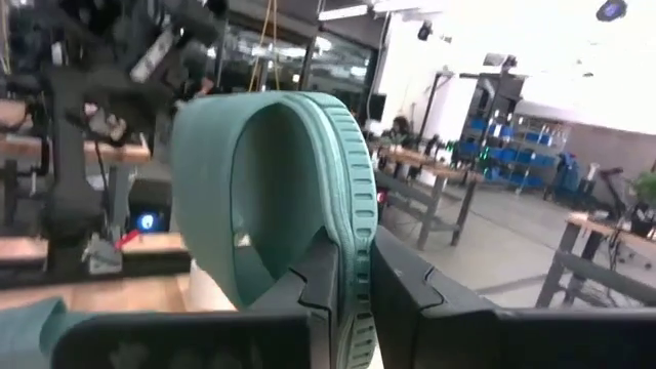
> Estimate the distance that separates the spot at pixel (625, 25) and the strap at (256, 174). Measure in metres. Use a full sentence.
Taking depth into account, the spot at pixel (625, 25) and the strap at (256, 174) are 5.277 m apart.
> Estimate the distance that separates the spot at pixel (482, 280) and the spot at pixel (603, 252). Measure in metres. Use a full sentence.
Taking depth into account, the spot at pixel (482, 280) and the spot at pixel (603, 252) are 0.926 m apart.
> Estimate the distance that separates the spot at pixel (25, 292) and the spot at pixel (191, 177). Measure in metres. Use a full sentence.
Taking depth into account, the spot at pixel (25, 292) and the spot at pixel (191, 177) are 0.609 m apart.
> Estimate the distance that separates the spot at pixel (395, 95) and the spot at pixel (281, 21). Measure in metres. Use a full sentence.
Taking depth into account, the spot at pixel (395, 95) and the spot at pixel (281, 21) are 2.072 m apart.
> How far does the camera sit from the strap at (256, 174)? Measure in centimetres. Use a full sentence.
The strap at (256, 174) lies at roughly 15.4 cm from the camera.
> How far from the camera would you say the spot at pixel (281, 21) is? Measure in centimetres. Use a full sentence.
The spot at pixel (281, 21) lies at roughly 489.6 cm from the camera.
